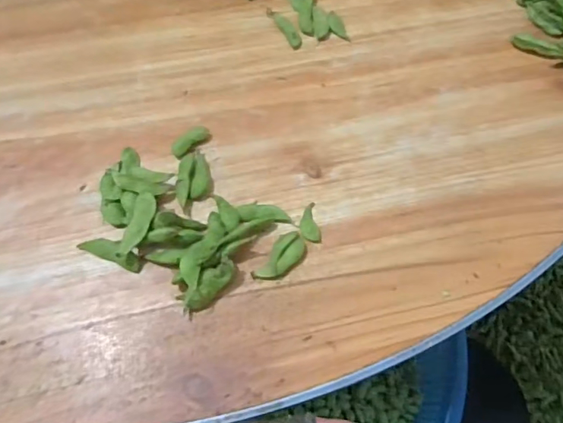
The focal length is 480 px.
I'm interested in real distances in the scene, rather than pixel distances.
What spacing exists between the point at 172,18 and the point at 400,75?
0.693 feet

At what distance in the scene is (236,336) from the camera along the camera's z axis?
1.033 ft

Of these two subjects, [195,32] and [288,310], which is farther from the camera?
[195,32]

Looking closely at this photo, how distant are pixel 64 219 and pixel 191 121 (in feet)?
0.398

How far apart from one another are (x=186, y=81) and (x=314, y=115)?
0.111 meters

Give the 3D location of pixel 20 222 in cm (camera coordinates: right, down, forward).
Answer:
(-18.5, 0.8, 35.3)

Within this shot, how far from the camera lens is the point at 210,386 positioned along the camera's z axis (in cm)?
30.0

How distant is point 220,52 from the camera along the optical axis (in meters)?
0.423

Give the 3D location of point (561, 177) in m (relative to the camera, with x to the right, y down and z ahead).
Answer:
(0.222, -0.027, 0.367)

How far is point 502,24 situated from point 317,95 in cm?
20.0

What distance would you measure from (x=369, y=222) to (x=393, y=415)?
8.91 inches

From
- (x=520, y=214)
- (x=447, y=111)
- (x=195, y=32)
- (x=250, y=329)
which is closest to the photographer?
(x=250, y=329)

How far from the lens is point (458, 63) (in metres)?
0.420

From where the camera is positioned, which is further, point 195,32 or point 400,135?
point 195,32

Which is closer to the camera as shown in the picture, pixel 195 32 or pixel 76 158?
pixel 76 158

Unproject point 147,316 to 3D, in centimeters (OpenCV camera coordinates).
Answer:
(-8.9, 7.0, 32.3)

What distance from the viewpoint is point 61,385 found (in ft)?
0.992

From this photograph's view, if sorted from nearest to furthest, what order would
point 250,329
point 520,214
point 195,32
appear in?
point 250,329 < point 520,214 < point 195,32

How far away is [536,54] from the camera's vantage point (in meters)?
0.424

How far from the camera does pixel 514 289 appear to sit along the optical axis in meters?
0.323

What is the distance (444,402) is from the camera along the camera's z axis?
1.416ft

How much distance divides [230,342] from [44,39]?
30.8 centimetres

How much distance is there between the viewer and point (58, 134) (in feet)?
1.277
